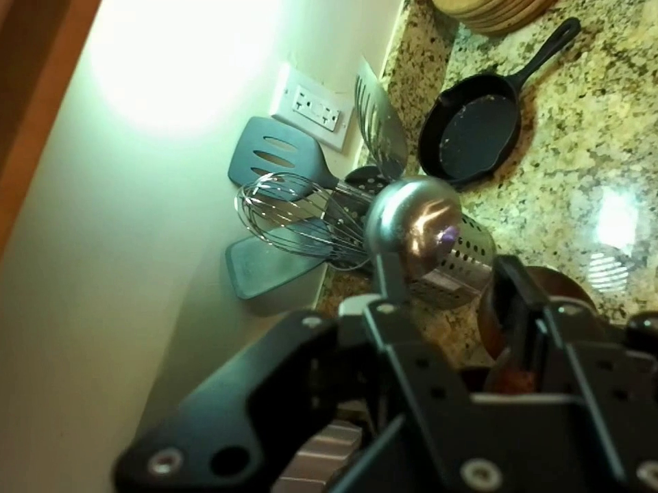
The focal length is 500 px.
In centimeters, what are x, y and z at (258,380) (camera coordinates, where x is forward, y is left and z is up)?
(9.8, 1.4, -2.6)

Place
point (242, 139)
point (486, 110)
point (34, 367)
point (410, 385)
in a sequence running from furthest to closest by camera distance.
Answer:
point (486, 110) > point (242, 139) > point (34, 367) > point (410, 385)

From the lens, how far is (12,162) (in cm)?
20.2

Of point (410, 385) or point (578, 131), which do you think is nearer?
point (410, 385)

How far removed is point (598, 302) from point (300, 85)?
422 millimetres

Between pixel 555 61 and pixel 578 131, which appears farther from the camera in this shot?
pixel 555 61

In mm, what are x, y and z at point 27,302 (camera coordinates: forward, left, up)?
(470, 271, -51)

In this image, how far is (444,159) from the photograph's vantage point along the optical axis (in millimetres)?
695

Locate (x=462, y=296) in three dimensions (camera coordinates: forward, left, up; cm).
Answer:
(59.1, -15.9, -6.0)

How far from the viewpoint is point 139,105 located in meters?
0.519

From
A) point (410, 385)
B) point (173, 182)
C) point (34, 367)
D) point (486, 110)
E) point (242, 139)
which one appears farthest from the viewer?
point (486, 110)

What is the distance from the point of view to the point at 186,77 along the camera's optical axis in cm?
54.6

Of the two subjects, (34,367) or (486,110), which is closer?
(34,367)

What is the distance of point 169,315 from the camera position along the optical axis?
551 millimetres

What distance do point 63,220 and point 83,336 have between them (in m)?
0.113

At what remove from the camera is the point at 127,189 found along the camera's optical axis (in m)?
0.516

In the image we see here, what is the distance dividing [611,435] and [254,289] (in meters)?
0.488

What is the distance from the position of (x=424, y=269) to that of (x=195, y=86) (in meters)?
0.330

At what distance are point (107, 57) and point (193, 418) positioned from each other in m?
0.496

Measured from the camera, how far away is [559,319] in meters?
0.115

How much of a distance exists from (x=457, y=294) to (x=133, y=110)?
1.321ft

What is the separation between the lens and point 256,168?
1.873 ft

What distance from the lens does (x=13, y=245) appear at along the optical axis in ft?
1.510
